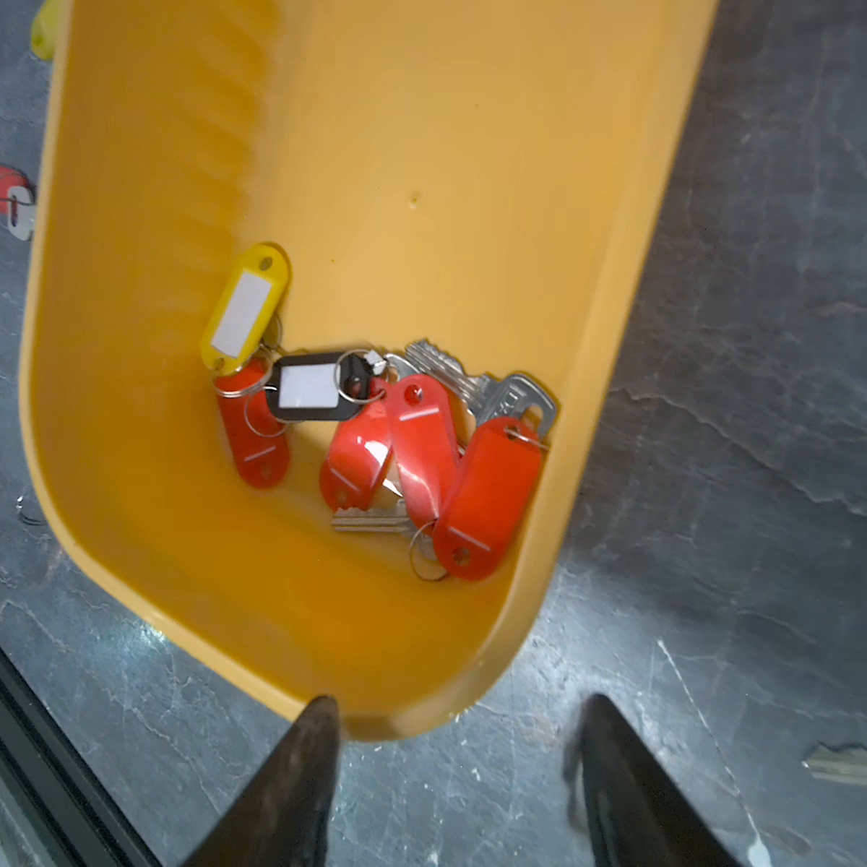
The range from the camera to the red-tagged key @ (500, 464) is 5.7 in.
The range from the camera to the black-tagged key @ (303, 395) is 6.8 in.
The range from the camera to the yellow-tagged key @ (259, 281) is 7.0 in.
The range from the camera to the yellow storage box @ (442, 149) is 6.1 in.
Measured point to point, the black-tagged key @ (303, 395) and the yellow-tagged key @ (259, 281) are 1.7 in apart.
